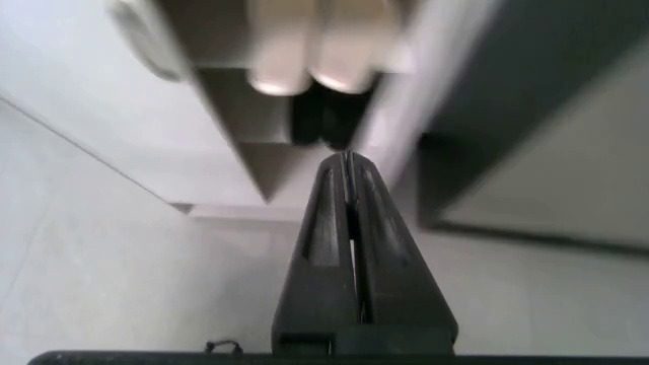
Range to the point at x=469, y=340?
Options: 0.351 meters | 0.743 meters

0.743 meters

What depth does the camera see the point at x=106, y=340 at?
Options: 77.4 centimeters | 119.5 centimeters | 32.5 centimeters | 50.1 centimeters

77.4 centimeters

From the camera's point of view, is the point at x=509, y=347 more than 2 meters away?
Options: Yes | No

No

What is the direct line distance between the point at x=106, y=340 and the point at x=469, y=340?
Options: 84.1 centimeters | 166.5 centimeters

84.1 centimeters

